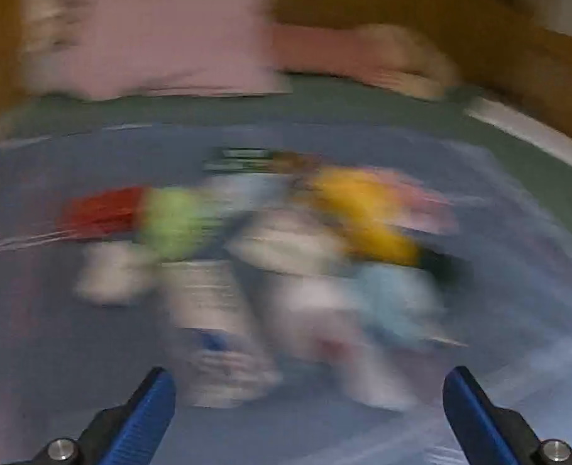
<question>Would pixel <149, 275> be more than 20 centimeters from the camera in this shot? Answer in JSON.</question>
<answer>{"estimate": true}</answer>
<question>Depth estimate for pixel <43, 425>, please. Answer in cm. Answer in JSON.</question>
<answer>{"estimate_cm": 20.6}</answer>
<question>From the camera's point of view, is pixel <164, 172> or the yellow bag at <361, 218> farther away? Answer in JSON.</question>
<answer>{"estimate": "pixel <164, 172>"}</answer>
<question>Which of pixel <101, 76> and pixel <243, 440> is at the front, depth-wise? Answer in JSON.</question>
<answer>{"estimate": "pixel <243, 440>"}</answer>
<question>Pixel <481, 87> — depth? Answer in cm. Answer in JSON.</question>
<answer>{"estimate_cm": 157.6}</answer>
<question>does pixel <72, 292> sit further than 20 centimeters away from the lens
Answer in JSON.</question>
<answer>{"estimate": true}</answer>
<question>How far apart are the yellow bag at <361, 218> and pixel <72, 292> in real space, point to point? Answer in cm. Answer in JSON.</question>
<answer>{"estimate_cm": 26.9}</answer>
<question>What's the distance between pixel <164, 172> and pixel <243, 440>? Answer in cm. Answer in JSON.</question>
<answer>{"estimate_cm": 36.7}</answer>
